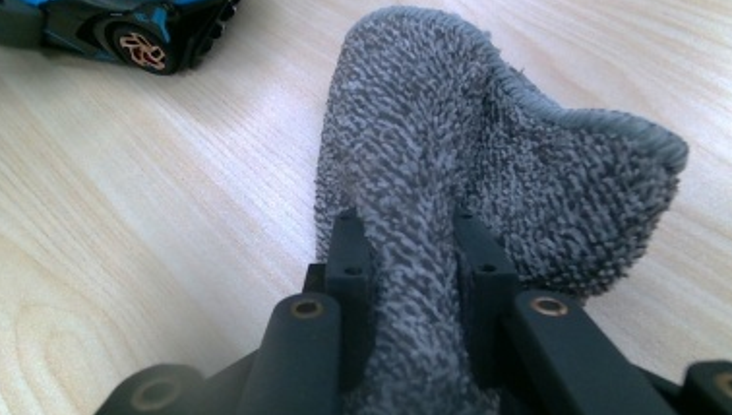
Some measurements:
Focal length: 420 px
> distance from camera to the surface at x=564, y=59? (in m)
approx. 0.158 meters
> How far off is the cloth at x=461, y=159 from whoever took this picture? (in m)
approx. 0.095 meters
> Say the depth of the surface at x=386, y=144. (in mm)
approx. 92 millimeters
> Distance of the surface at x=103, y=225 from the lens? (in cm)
approx. 13.5 centimeters
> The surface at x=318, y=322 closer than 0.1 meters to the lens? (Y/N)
Y
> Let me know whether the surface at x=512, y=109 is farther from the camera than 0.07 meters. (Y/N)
Y
